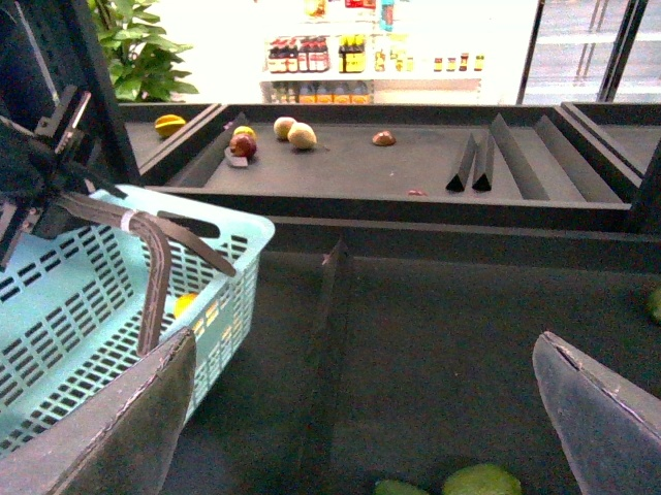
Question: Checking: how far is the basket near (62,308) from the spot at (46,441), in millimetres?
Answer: approximately 596 millimetres

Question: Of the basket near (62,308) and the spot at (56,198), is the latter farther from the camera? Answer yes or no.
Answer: no

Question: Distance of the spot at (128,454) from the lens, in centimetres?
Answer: approximately 7.2 centimetres

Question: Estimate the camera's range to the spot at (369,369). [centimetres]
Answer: approximately 60.0 centimetres

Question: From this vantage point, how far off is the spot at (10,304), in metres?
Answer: approximately 0.491 metres

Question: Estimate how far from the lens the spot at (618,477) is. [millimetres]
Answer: approximately 75 millimetres

